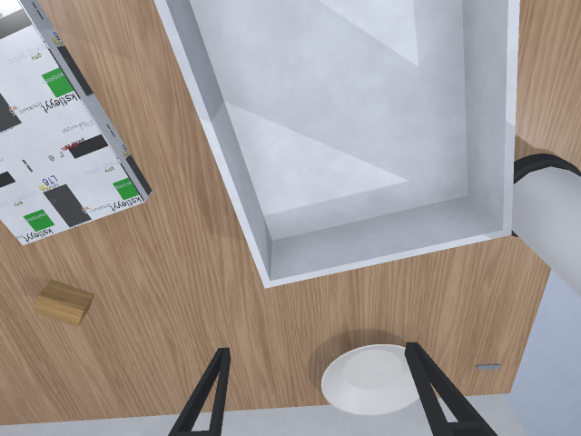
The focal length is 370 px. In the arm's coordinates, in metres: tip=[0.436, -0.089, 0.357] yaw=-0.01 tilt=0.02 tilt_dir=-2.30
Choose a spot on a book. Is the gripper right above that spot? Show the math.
Book: pixel (54, 135)
Spot straight below the gripper: (295, 123)
Offset right in the picture ≈ -0.217 m
Offset up in the picture ≈ -0.002 m
Picture right, in the arm's axes = (cos(yaw), sin(yaw)) = (cos(-0.01), sin(-0.01)) = (1.000, -0.010)
Picture up, in the arm's axes = (-sin(yaw), cos(yaw)) = (0.010, 1.000)
Move = offset right × picture right + offset up × picture up = -0.217 × (1.000, -0.010) + (-0.002) × (0.010, 1.000) = (-0.217, 0.000) m
Target = tip + move = (0.436, -0.089) + (-0.217, 0.000) = (0.219, -0.089) m
Length of the move = √((-0.217)² + 0.000²) = 0.217 m
Lined up (within 0.02 m)? 0.217 ≥ 0.02, so no
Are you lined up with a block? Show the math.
Block: pixel (64, 302)
Spot straight below the gripper: (295, 123)
Offset right in the picture ≈ -0.269 m
Offset up in the picture ≈ -0.197 m
Picture right, in the arm's axes = (cos(yaw), sin(yaw)) = (cos(-0.01), sin(-0.01)) = (1.000, -0.010)
Picture up, in the arm's axes = (-sin(yaw), cos(yaw)) = (0.010, 1.000)
Move = offset right × picture right + offset up × picture up = -0.269 × (1.000, -0.010) + (-0.197) × (0.010, 1.000) = (-0.271, -0.194) m
Target = tip + move = (0.436, -0.089) + (-0.271, -0.194) = (0.165, -0.283) m
Length of the move = √((-0.271)² + (-0.194)²) = 0.333 m
Lined up (within 0.02 m)? 0.333 ≥ 0.02, so no
